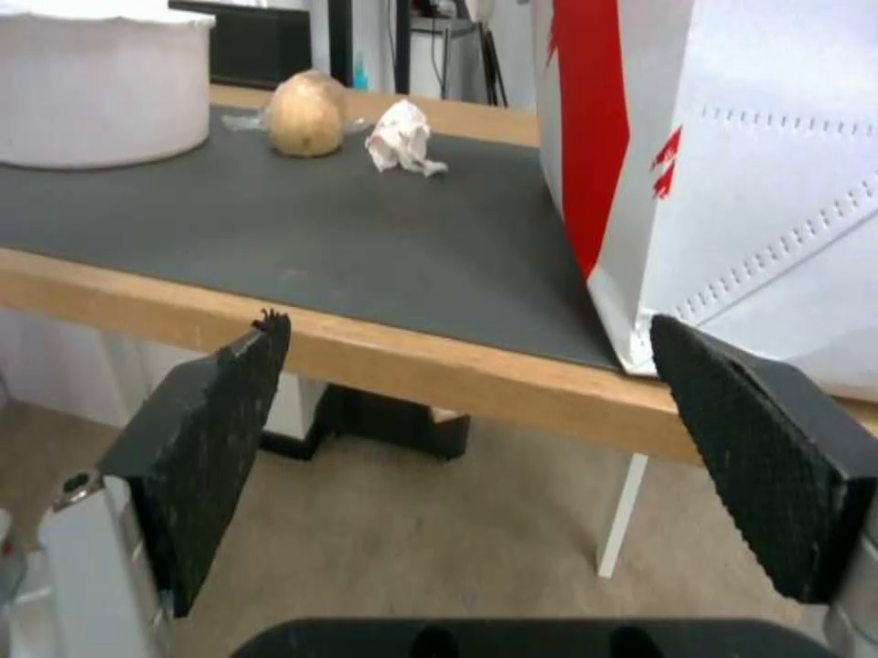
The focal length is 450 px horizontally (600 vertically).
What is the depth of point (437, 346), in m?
0.246
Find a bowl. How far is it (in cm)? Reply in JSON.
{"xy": [101, 86], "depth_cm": 37.1}
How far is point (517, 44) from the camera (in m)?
2.725
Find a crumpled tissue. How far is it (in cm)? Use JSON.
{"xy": [400, 138], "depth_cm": 45.8}
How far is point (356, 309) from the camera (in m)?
0.268
